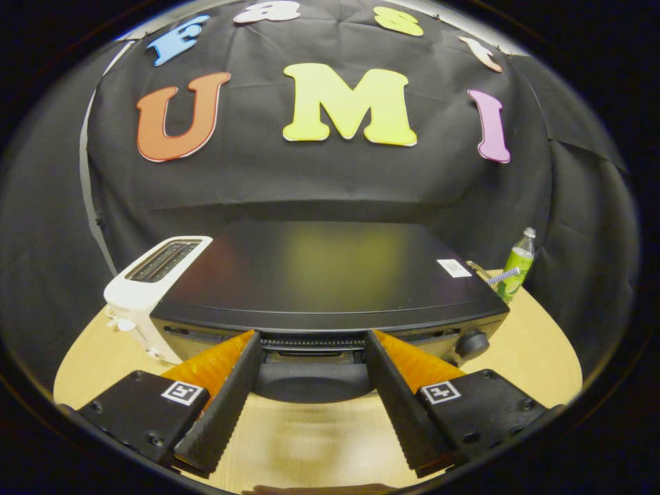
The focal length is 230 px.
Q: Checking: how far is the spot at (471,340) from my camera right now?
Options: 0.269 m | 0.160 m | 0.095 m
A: 0.160 m
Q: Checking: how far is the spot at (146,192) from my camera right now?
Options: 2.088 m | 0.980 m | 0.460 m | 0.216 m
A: 0.460 m
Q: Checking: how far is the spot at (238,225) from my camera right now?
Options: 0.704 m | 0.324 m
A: 0.324 m
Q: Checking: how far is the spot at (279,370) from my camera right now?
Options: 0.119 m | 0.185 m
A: 0.119 m
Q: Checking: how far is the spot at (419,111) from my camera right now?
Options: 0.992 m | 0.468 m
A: 0.468 m
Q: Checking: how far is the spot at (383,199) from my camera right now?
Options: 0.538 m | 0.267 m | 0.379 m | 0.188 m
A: 0.538 m
